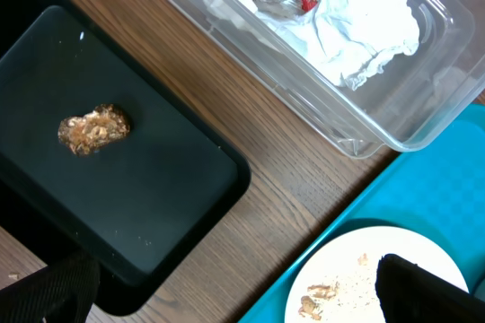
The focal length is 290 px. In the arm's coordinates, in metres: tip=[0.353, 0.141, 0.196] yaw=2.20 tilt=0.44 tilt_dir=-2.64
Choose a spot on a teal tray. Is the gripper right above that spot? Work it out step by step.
Teal tray: at (446, 193)
Where the gripper would land: (226, 191)
Gap right in the picture ≈ 0.236 m
Gap up in the picture ≈ -0.001 m
Picture right, in the arm's axes = (cos(yaw), sin(yaw)) = (cos(2.20), sin(2.20)) = (-0.589, 0.808)
Picture up, in the arm's axes = (-sin(yaw), cos(yaw)) = (-0.808, -0.589)
Move = gap right · picture right + gap up · picture up = 0.236 · (-0.589, 0.808) + (-0.001) · (-0.808, -0.589) = (-0.138, 0.191) m
Goal = tip + move = (0.353, 0.141) + (-0.138, 0.191) = (0.215, 0.332) m
Distance to move = √((-0.138)² + 0.191²) = 0.236 m
Lined up (within 0.02 m)? 0.236 ≥ 0.02, so no
